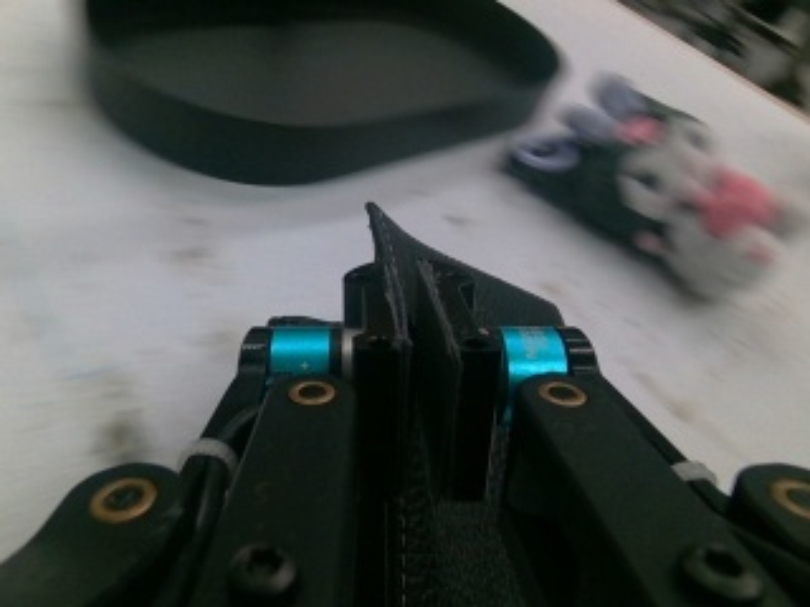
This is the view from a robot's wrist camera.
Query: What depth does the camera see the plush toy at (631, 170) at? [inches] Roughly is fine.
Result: The plush toy at (631, 170) sits about 10 inches away.
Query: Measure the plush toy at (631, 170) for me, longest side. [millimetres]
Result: Around 111 millimetres, longest side.
